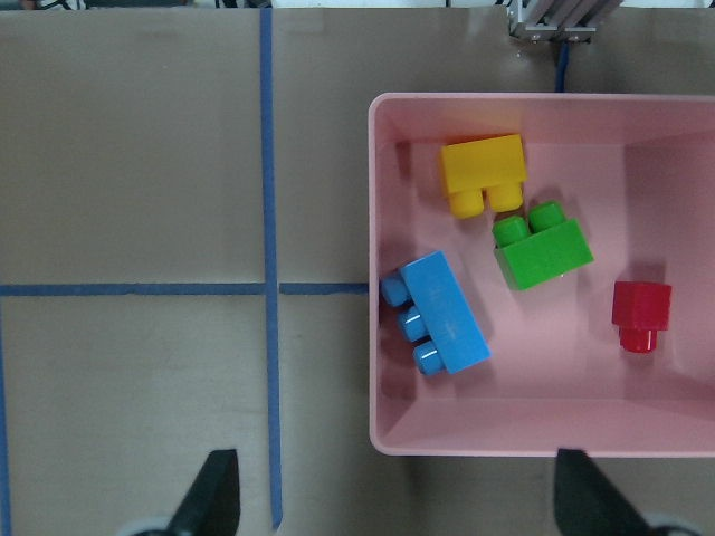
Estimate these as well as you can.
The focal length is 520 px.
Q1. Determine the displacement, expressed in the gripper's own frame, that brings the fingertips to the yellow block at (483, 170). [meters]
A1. Right: 0.082 m / up: 0.107 m / forward: 0.260 m

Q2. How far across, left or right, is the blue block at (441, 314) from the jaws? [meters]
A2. Right: 0.050 m

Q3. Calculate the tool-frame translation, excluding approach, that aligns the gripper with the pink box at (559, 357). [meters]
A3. Right: 0.156 m / down: 0.050 m

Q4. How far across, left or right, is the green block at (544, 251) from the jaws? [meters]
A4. Right: 0.130 m

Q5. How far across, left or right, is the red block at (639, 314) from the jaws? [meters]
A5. Right: 0.207 m

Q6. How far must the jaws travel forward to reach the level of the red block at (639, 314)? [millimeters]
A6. 252 mm

